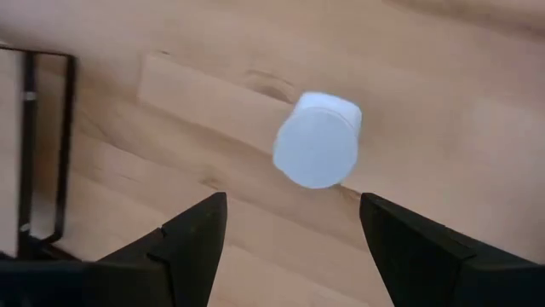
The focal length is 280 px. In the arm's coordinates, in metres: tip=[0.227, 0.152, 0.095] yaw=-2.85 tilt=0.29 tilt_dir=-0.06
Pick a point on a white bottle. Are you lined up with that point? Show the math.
White bottle: at (318, 140)
Where the gripper would land: (307, 180)
Offset right in the picture: about 0.004 m
Offset up in the picture: about 0.020 m
Picture right, in the arm's axes = (cos(yaw), sin(yaw)) = (cos(-2.85), sin(-2.85)) = (-0.958, -0.287)
Picture up, in the arm's axes = (-sin(yaw), cos(yaw)) = (0.287, -0.958)
Move = offset right * picture right + offset up * picture up = 0.004 * (-0.958, -0.287) + 0.020 * (0.287, -0.958) = (0.002, -0.020) m
Goal = tip + move = (0.227, 0.152) + (0.002, -0.020) = (0.229, 0.132) m
Distance to move = sqrt(0.002^2 + (-0.020)^2) = 0.02010 m
Lined up (within 0.02 m)? 0.02010 >= 0.02, so no
